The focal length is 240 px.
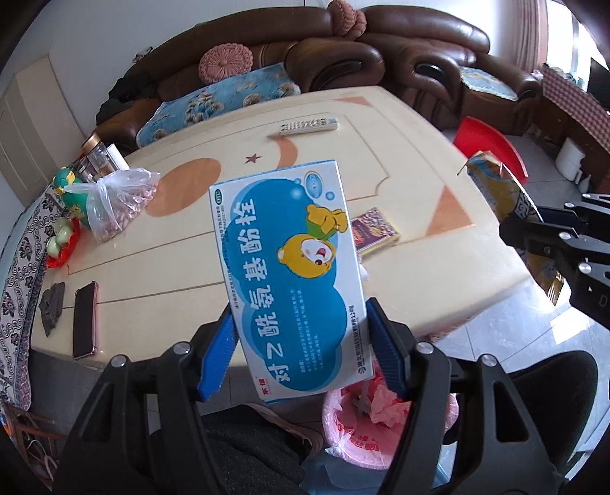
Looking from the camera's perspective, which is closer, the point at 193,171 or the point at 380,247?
the point at 380,247

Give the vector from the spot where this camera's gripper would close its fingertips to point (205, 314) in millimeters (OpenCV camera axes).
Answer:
(-134, 58, 156)

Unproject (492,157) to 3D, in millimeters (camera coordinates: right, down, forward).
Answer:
(110, -52, 98)

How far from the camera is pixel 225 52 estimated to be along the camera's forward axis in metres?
1.065

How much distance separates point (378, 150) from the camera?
1.437 ft

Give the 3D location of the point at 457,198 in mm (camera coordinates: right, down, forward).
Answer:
(265, -82, 340)

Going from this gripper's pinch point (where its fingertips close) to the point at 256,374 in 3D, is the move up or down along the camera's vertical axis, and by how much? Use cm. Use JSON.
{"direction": "down", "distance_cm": 2.7}

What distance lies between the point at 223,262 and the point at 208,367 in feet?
0.152

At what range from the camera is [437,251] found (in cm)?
29.2

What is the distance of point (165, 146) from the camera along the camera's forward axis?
0.638 m

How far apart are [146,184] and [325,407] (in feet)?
1.984

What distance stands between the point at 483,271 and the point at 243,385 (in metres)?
0.711

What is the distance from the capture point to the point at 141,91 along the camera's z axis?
3.490 ft

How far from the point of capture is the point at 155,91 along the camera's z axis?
1.166 m

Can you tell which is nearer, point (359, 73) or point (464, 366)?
point (464, 366)

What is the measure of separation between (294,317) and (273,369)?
0.095ft

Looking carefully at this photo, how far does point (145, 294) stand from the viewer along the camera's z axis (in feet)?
1.041

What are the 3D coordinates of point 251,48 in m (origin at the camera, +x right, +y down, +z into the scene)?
(-0.363, -1.337, 1.138)

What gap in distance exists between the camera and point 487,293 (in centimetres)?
24.2

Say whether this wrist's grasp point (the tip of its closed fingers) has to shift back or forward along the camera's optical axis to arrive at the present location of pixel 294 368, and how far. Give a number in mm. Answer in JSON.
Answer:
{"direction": "back", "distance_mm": 31}

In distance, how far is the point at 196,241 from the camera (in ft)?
1.195

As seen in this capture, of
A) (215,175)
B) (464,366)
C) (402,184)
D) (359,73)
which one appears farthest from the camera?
(359,73)

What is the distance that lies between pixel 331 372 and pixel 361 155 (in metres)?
0.421

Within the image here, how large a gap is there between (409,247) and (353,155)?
231mm

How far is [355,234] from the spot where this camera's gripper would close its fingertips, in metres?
0.188

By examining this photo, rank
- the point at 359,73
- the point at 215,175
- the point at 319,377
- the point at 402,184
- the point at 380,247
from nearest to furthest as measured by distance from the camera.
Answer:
the point at 319,377 < the point at 380,247 < the point at 402,184 < the point at 215,175 < the point at 359,73

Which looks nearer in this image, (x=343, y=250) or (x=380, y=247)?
(x=343, y=250)
